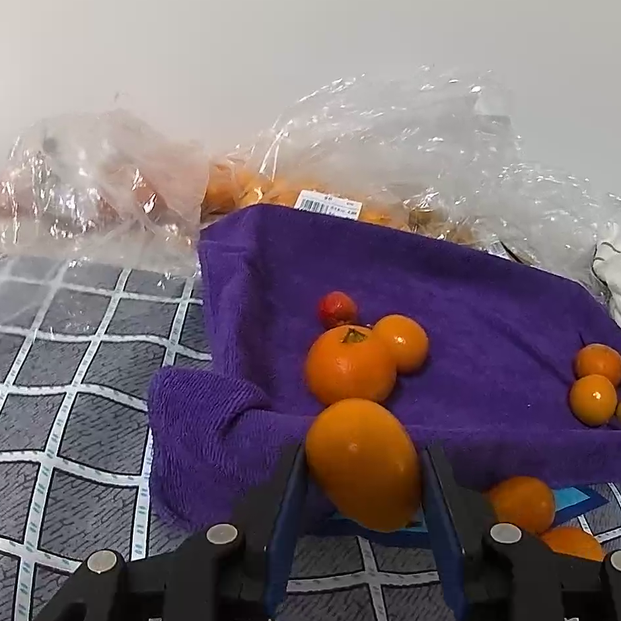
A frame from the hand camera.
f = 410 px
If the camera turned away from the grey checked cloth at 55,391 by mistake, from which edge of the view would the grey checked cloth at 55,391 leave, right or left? left
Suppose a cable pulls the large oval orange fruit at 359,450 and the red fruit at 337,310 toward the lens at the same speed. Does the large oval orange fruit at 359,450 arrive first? yes
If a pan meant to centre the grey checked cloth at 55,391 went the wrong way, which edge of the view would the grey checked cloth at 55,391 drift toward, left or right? left
